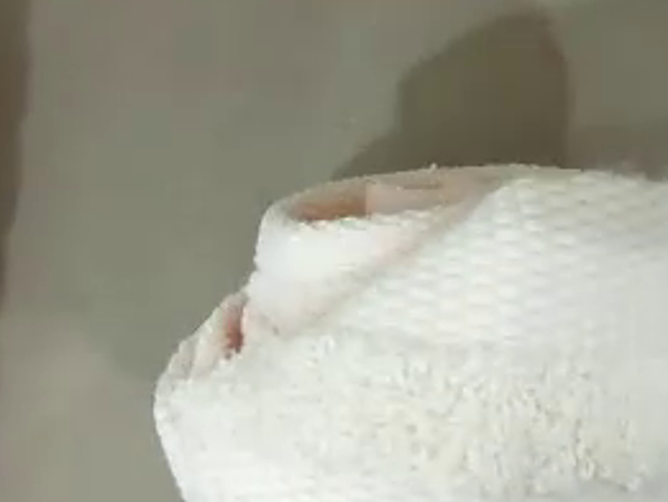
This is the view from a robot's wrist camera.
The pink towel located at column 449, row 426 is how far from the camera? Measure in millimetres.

Roughly 90 millimetres from the viewpoint.

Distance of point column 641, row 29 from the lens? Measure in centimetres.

Somewhere near 14.4 centimetres.

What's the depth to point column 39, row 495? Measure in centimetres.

I'd estimate 19.7 centimetres.

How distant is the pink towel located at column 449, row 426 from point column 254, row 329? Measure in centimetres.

Approximately 2.7 centimetres.

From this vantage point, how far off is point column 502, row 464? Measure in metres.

That's 0.089 metres.

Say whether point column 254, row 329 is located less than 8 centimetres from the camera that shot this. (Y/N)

N

